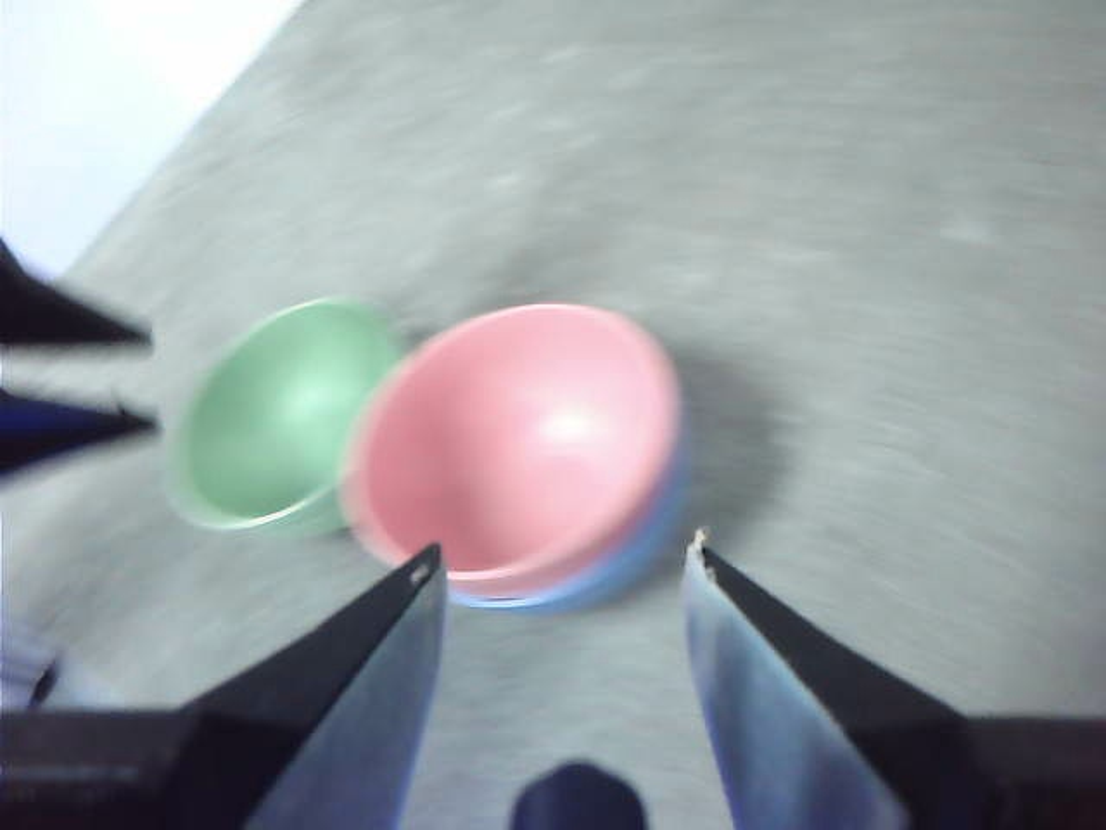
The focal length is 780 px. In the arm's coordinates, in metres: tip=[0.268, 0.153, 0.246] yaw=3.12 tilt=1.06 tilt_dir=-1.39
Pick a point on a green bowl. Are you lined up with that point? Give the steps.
Green bowl: at (286, 412)
Where the gripper would land if it went straight down: (752, 822)
Gap right in the image ≈ -0.259 m
Gap up in the image ≈ 0.243 m
Image right, in the arm's axes = (cos(yaw), sin(yaw)) = (cos(3.12), sin(3.12)) = (-1.000, 0.022)
Image up, in the arm's axes = (-sin(yaw), cos(yaw)) = (-0.022, -1.000)
Move = gap right × image right + gap up × image up = -0.259 × (-1.000, 0.022) + 0.243 × (-0.022, -1.000) = (0.254, -0.249) m
Target = tip + move = (0.268, 0.153) + (0.254, -0.249) = (0.522, -0.096) m
Distance to move = √(0.254² + (-0.249)²) = 0.356 m
Lined up (within 0.02 m)? 0.356 ≥ 0.02, so no
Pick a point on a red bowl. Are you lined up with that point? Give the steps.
Red bowl: at (521, 440)
Where the gripper would land if it went straight down: (752, 822)
Gap right in the image ≈ -0.092 m
Gap up in the image ≈ 0.180 m
Image right, in the arm's axes = (cos(yaw), sin(yaw)) = (cos(3.12), sin(3.12)) = (-1.000, 0.022)
Image up, in the arm's axes = (-sin(yaw), cos(yaw)) = (-0.022, -1.000)
Move = gap right × image right + gap up × image up = -0.092 × (-1.000, 0.022) + 0.180 × (-0.022, -1.000) = (0.088, -0.182) m
Target = tip + move = (0.268, 0.153) + (0.088, -0.182) = (0.356, -0.029) m
Distance to move = √(0.088² + (-0.182)²) = 0.202 m
Lined up (within 0.02 m)? 0.202 ≥ 0.02, so no
